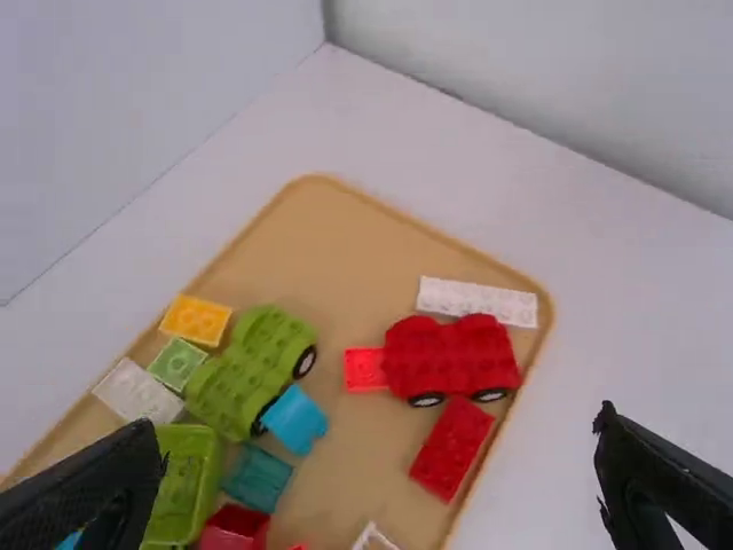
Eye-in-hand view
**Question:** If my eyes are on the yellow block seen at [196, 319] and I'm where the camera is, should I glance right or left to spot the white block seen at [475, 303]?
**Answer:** right

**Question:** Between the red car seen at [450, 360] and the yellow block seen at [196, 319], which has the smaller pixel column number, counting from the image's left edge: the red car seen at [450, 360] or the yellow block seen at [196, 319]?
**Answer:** the yellow block

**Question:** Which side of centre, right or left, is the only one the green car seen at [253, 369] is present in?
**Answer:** left

